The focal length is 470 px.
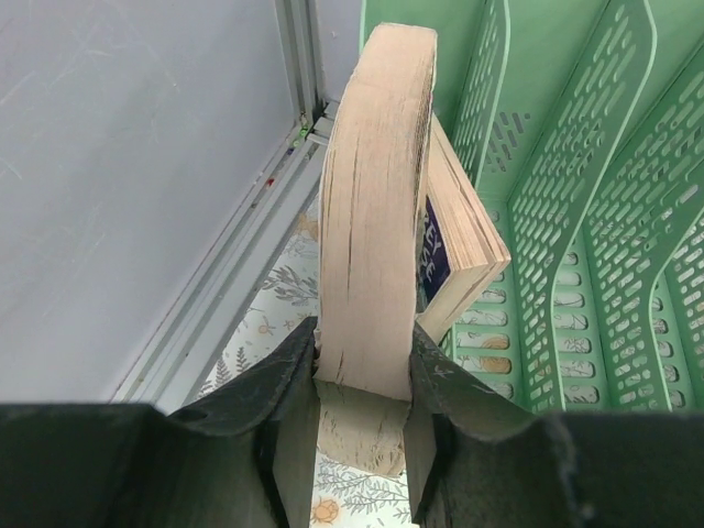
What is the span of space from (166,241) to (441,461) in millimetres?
449

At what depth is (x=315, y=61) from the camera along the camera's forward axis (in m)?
0.551

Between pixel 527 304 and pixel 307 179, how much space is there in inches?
11.15

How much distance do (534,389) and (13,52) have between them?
0.435 meters

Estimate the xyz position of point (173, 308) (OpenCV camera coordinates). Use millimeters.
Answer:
(-193, 48, 516)

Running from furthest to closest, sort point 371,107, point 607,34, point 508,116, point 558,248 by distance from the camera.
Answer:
point 508,116 → point 558,248 → point 607,34 → point 371,107

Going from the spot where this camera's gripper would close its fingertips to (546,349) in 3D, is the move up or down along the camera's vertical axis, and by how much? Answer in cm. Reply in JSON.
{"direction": "down", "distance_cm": 4.9}

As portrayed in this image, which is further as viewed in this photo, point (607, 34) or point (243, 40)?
point (243, 40)

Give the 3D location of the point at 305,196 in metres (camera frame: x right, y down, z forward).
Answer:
(-0.053, -0.077, 0.543)

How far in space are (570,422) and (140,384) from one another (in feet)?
1.689

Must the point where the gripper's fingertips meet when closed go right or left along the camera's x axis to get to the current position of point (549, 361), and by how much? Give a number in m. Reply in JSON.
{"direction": "right", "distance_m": 0.155}

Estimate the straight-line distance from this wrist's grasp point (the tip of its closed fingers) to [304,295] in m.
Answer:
0.336

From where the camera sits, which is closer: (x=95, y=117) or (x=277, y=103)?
(x=95, y=117)

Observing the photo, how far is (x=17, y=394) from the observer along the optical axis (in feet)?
1.193

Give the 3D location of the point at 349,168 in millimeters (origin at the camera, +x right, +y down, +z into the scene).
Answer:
(-1, -26, 131)

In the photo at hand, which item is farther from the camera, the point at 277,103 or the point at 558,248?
the point at 277,103

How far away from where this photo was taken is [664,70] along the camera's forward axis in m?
0.343

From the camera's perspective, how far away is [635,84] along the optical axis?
264 millimetres

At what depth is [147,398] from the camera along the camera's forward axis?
1.493ft

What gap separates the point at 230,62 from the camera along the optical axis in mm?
446

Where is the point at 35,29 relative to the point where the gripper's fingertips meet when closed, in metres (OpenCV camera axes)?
(-0.181, -0.153, 0.122)

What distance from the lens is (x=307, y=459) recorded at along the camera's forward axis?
0.101 metres

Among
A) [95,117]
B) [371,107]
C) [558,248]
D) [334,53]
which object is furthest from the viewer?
[334,53]

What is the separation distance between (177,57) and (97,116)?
86mm

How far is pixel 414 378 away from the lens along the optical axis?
10.0 cm

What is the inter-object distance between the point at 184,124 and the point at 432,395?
0.404m

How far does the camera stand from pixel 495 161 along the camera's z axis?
18.11 inches
